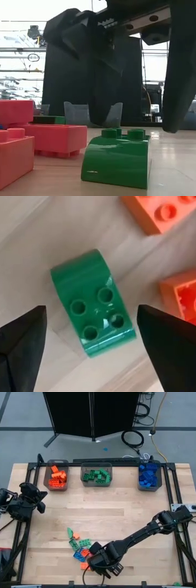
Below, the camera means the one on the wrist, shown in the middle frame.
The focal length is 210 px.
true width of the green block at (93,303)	2.9 centimeters
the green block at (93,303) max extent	5.4 centimeters
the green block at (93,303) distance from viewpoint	10.9 centimeters
